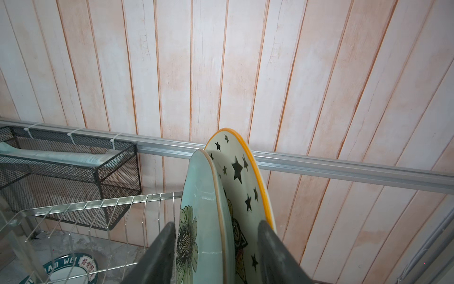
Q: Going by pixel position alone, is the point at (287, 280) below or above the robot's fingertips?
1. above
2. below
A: 2. below
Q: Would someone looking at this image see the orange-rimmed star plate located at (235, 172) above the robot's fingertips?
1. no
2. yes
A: 2. yes
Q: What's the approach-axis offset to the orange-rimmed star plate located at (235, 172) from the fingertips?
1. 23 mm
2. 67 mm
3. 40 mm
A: 2. 67 mm
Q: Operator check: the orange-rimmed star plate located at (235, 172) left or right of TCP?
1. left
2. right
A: 2. right
